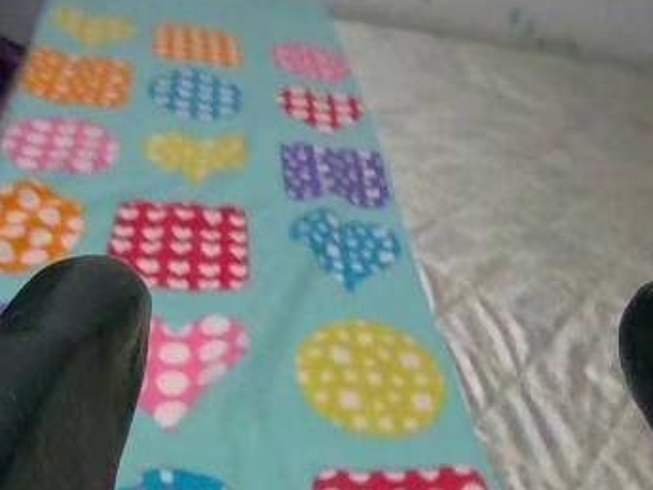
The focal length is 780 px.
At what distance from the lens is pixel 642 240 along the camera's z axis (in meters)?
0.981

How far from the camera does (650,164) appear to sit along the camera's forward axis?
3.928 feet

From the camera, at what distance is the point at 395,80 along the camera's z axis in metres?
1.256

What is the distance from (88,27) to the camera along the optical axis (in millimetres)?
1125

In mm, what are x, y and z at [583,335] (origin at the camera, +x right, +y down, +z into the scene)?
(265, 93, 788)

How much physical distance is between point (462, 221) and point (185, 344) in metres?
0.412

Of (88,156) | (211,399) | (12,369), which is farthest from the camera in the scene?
(88,156)

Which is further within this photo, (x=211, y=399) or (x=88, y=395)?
(x=211, y=399)

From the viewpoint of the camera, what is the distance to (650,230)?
1005 millimetres

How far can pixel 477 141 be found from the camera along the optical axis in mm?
1128

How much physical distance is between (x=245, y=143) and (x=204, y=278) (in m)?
0.281

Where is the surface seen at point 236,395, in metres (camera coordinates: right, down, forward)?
(-0.072, 0.120, 0.613)

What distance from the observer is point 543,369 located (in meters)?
0.729

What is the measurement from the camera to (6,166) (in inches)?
31.51

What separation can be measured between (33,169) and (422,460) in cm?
49.8

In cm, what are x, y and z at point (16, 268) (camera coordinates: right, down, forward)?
(-27.2, 2.1, 67.8)

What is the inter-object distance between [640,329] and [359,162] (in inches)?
35.14

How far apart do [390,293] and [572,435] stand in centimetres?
21.9

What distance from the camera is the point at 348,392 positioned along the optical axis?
2.115 feet

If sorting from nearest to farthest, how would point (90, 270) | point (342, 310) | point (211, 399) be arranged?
1. point (90, 270)
2. point (211, 399)
3. point (342, 310)

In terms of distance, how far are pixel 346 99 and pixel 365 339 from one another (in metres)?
0.527

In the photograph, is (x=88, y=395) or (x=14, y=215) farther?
(x=14, y=215)

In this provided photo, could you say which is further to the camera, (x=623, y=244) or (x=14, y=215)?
(x=623, y=244)
